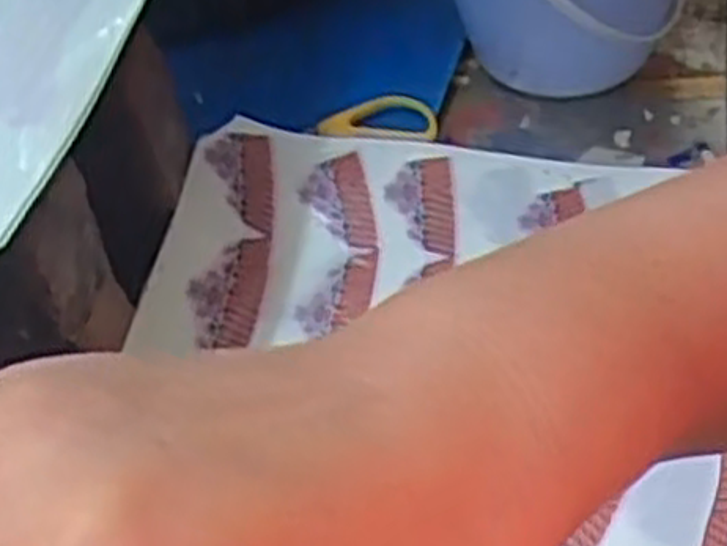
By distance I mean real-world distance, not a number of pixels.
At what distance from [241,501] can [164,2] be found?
0.543 m

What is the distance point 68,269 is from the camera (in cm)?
45.7

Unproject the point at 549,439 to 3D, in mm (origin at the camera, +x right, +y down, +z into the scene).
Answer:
(33, 29, 191)

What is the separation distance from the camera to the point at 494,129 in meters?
0.610

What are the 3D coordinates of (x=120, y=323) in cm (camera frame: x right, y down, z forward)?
(-10.4, 2.2, 50.2)

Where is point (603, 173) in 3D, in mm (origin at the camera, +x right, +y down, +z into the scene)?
(128, -53, 582)

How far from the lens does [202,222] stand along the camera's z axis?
56.0 cm

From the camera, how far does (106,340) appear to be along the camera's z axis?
48.7cm

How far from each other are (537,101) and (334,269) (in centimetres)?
16.3

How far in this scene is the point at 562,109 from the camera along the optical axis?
62.3 centimetres

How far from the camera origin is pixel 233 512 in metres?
0.142

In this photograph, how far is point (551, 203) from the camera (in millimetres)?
572

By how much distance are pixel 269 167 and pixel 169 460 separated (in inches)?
18.14

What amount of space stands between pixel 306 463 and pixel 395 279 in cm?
40.0

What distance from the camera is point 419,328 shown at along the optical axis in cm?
20.6

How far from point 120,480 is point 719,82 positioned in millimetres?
557

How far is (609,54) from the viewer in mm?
584

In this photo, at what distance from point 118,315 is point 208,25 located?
0.231 m
